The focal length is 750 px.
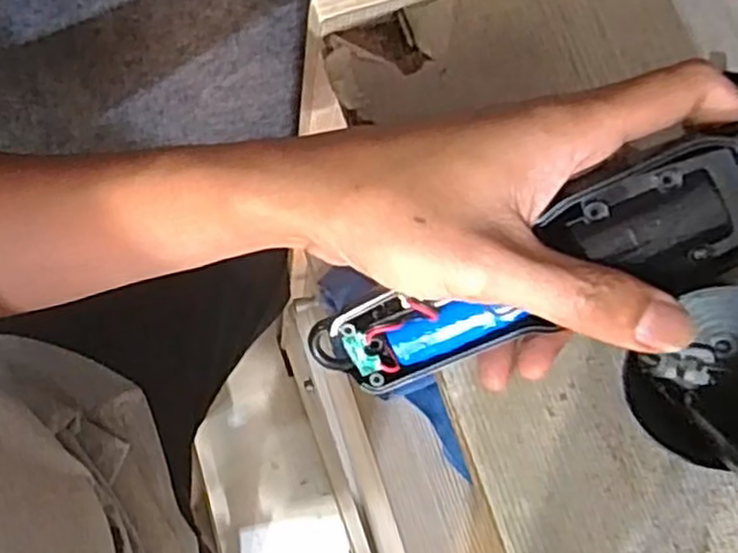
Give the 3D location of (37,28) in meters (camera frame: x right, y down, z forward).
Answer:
(-0.205, -0.154, 0.443)

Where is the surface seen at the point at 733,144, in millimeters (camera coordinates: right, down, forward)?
(110, -40, 261)

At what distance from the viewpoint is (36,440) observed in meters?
0.404

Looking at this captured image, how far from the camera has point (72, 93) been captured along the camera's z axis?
0.521 metres

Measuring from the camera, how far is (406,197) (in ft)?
0.833

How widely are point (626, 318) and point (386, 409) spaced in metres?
0.328

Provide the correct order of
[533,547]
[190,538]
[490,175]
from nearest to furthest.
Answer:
[490,175] → [533,547] → [190,538]

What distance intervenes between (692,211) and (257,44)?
37.1cm

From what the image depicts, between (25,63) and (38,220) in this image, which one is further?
(25,63)

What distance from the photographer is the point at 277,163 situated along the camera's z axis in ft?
0.887

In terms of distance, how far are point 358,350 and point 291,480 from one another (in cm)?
90.4

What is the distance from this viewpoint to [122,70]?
52.3cm

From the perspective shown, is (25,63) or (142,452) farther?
(142,452)

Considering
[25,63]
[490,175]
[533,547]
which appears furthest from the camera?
[25,63]

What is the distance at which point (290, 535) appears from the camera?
3.672 ft

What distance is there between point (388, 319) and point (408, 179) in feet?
0.192

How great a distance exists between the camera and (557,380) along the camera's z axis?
31.3 cm

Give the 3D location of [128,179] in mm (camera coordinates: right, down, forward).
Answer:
(-98, -40, 295)

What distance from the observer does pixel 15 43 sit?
44.6cm

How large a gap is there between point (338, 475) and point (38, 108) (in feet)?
2.573

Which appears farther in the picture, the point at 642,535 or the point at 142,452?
the point at 142,452

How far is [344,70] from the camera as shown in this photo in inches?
13.25

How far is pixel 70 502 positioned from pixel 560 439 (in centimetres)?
27.5
